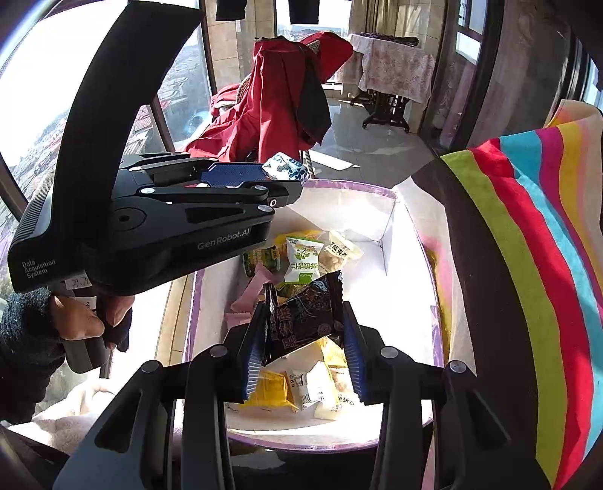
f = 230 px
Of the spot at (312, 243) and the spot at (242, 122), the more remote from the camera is the spot at (242, 122).
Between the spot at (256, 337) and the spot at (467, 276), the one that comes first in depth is the spot at (256, 337).
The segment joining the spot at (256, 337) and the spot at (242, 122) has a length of 0.69 metres.
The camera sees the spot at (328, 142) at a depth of 1.46 metres.
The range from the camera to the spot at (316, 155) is 1.36 metres.
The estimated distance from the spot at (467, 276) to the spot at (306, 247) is 0.25 metres.
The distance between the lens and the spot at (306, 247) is 0.35 metres.
